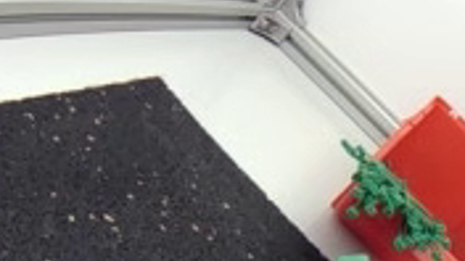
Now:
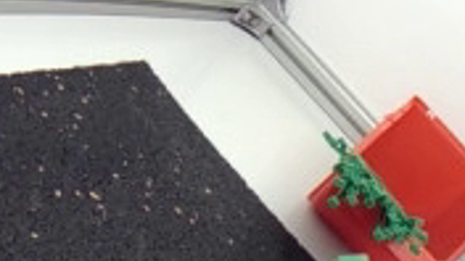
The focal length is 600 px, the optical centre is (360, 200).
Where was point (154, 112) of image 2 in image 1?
[169, 128]
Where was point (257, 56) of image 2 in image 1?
[278, 63]
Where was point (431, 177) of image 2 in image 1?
[456, 179]
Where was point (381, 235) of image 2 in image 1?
[403, 244]
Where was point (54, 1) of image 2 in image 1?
[64, 22]
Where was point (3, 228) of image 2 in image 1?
[16, 256]
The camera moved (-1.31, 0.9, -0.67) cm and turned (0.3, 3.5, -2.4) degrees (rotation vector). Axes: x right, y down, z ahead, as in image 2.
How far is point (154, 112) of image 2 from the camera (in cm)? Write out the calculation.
In image 1: (169, 128)
Lens distortion: too large to triangulate
Estimated depth ≈ 47.5 cm
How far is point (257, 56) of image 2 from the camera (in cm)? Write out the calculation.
In image 1: (278, 63)
Lens distortion: too large to triangulate
Estimated depth ≈ 79.9 cm
